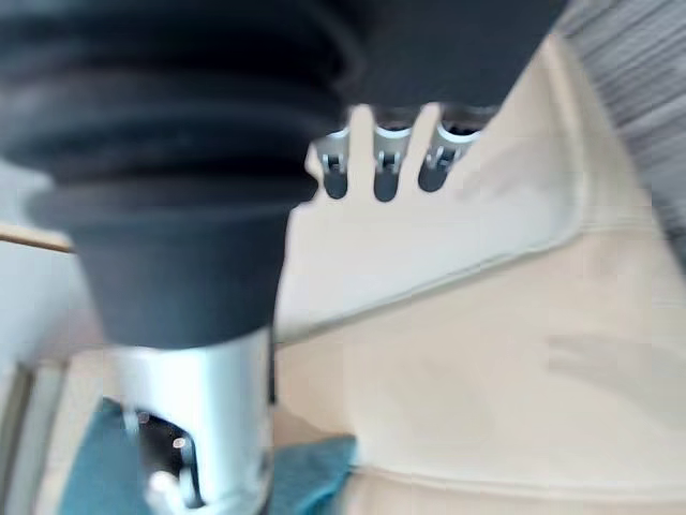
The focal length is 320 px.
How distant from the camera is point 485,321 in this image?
0.290 m

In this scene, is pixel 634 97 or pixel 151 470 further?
pixel 634 97

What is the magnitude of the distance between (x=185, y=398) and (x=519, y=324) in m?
0.272

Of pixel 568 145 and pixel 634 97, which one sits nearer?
pixel 568 145

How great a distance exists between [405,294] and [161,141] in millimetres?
320

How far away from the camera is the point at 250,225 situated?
0.204 feet

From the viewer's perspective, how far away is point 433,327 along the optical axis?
331mm

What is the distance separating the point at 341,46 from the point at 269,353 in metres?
0.068

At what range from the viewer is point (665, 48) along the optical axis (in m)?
0.501

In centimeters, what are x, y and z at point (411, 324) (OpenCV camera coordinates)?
(8.5, 6.0, 35.4)

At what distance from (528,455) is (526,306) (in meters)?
0.114

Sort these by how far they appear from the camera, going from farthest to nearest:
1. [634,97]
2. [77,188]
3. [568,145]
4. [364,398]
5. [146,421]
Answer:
[634,97], [364,398], [568,145], [146,421], [77,188]

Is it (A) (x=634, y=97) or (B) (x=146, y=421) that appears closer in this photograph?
(B) (x=146, y=421)

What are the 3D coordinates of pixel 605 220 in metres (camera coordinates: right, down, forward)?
(0.203, -0.037, 0.239)

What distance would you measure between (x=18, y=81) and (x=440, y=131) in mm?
114

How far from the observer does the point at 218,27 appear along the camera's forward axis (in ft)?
0.143

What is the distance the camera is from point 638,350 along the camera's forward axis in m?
0.214

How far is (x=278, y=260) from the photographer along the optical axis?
0.073m

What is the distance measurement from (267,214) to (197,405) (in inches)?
1.78

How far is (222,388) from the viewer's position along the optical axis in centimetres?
7.2

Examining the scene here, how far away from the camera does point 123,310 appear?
6.6cm

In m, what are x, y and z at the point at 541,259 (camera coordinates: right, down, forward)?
(0.172, -0.009, 0.265)

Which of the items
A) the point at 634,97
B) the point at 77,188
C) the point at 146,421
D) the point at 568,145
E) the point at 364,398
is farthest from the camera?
the point at 634,97
